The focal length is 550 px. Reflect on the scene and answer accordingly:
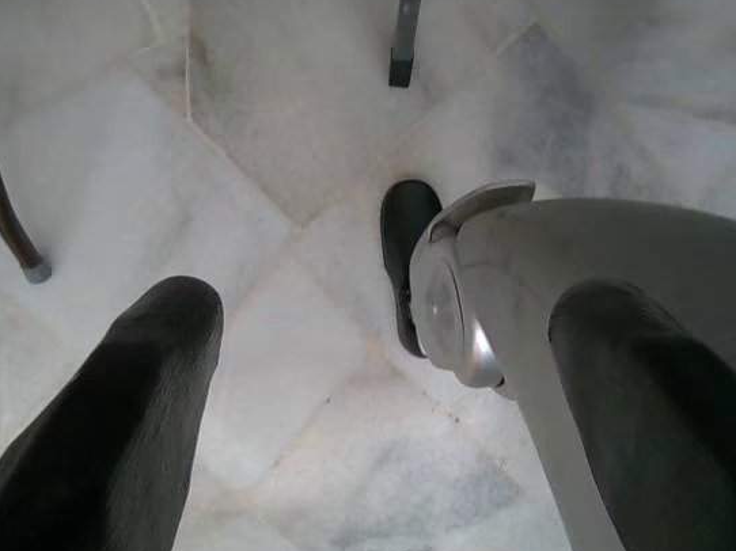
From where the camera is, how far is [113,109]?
56.0cm

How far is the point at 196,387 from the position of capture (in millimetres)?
86

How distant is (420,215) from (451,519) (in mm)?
360

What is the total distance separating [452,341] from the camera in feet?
1.071

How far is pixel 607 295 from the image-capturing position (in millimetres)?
96

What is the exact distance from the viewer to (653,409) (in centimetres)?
7.2

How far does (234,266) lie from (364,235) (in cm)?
14.5

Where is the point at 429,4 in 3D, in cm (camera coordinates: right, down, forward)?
(6.3, -27.6, 56.4)

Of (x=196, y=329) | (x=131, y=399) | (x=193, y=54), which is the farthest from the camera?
(x=193, y=54)

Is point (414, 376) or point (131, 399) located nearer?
point (131, 399)

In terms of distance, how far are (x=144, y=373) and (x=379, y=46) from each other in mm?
557

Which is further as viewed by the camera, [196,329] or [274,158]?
[274,158]

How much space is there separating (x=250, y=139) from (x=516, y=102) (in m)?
0.281

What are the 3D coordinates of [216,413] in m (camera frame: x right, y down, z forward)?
(-0.171, 0.156, 0.608)

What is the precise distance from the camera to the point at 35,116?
1.825 ft

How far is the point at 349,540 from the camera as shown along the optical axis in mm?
638

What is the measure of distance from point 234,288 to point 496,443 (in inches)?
13.56

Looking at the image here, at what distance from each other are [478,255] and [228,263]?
15.12 inches

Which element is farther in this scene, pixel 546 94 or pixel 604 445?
pixel 546 94

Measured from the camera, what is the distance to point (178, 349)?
7.7cm

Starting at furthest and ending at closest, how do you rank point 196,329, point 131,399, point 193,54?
point 193,54, point 196,329, point 131,399

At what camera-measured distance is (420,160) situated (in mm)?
584

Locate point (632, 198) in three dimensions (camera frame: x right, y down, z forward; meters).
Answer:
(0.286, -0.083, 0.603)
